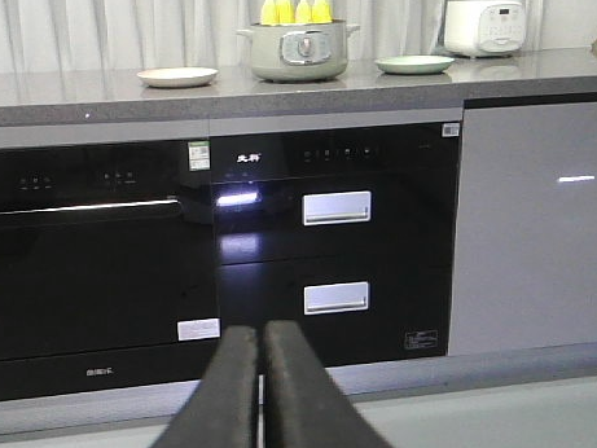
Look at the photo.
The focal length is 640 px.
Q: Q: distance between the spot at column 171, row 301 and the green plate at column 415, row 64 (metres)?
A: It comes to 0.84 m.
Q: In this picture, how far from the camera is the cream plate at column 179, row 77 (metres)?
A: It's 1.59 m away.
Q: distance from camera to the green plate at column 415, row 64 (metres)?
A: Roughly 1.62 m.
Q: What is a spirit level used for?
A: A spirit level is used to check whether a surface is perfectly horizontal or vertical.
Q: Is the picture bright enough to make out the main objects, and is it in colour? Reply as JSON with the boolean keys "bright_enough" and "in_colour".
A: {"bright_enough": true, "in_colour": true}
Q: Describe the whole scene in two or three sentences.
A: A kitchen counter with a dark speckled top runs across the view, holding two shallow dishes, a large pot with yellow items showing above it, and a white appliance. Below the counter are glossy black built-in panels with small controls and stickers, next to a plain grey panel on the right. A dark, blurry shape reaches in from the bottom edge, over a pale floor.
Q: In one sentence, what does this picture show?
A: It shows a kitchen counter with dishes, a pot and a white appliance on top, and glossy black built-in units underneath.
